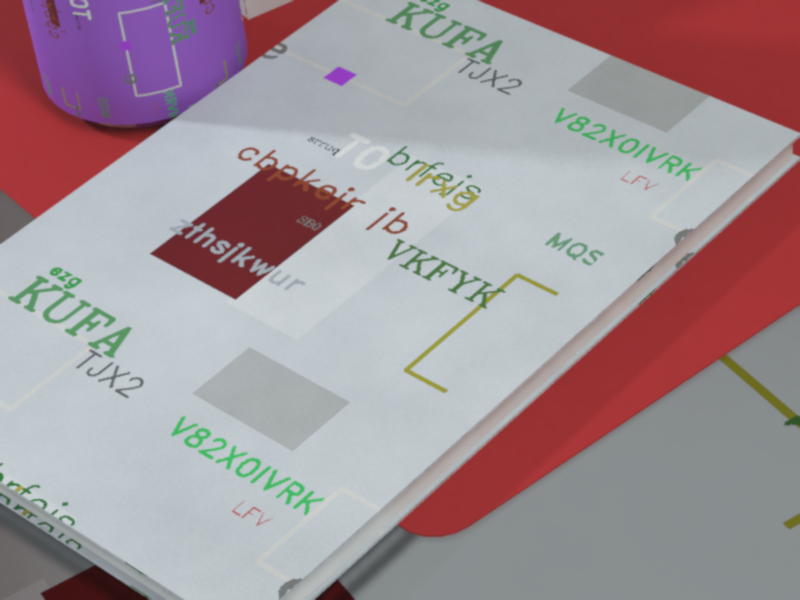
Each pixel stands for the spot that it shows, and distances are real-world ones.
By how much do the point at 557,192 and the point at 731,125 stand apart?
5.8 centimetres

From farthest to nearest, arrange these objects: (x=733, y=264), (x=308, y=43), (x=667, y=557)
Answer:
(x=308, y=43), (x=733, y=264), (x=667, y=557)

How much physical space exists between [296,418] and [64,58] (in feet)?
0.54

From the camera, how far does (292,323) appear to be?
674 mm

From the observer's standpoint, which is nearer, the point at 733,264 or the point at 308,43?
the point at 733,264

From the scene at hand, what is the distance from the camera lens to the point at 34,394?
2.174 ft

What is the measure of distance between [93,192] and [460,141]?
11.0 cm

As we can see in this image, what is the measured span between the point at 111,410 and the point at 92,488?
2.9cm

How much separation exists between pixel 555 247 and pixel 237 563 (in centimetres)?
14.1

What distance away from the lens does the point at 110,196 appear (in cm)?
72.5

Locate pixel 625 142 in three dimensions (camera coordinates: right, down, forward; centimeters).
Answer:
(6.7, -4.6, 72.0)

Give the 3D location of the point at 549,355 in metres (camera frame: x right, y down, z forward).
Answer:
(0.040, 0.015, 0.654)

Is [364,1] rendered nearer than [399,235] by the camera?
No

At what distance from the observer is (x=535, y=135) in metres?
0.73

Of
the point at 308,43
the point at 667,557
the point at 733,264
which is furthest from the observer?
the point at 308,43

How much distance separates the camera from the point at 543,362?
65.2 centimetres

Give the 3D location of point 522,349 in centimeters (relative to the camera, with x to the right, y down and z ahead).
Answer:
(3.3, 1.3, 65.7)

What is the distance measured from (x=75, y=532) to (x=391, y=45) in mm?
213

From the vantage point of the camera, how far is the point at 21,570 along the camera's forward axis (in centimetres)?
62.9

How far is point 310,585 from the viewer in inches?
23.99

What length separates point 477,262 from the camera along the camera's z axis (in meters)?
0.69

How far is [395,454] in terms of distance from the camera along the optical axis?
63.2 centimetres

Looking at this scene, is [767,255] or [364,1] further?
[364,1]
